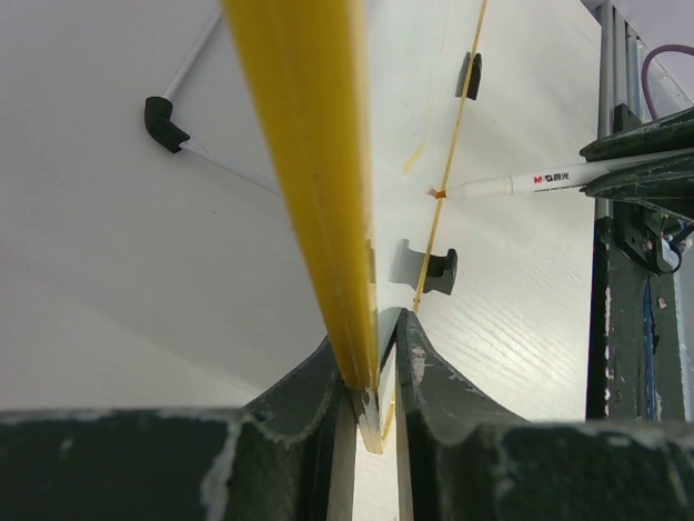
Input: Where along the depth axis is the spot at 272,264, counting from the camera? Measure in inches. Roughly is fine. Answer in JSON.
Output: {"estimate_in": 9}
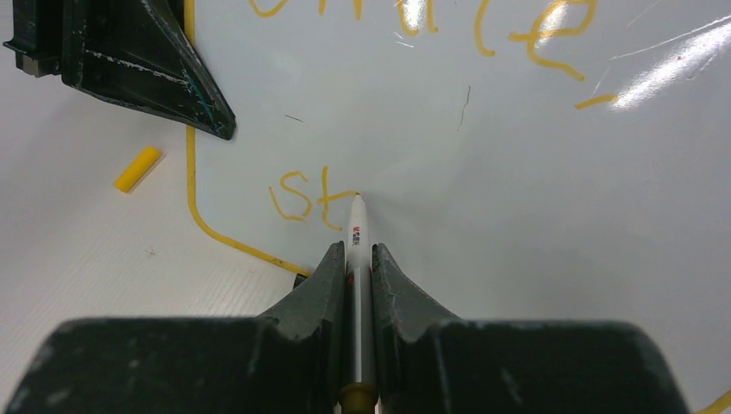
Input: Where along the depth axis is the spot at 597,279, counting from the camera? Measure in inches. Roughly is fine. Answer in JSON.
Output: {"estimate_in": 8}
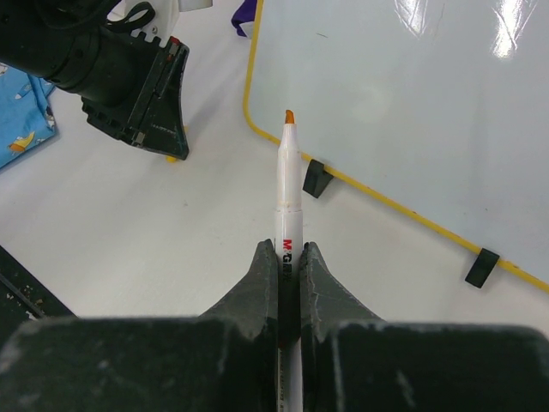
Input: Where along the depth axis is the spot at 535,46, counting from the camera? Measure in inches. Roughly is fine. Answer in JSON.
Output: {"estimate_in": 8}
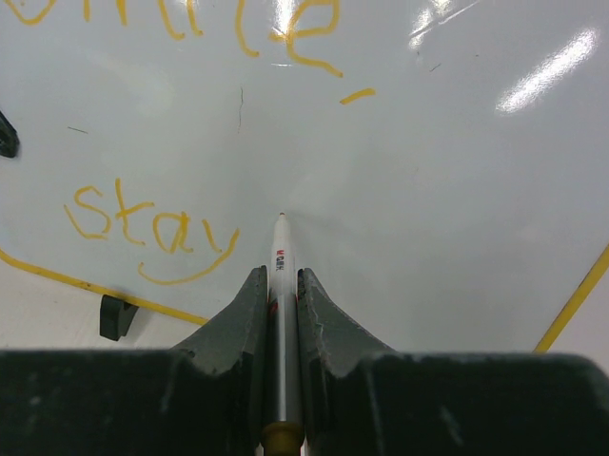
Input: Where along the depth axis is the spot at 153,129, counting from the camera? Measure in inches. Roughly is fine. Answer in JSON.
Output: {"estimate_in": 9}
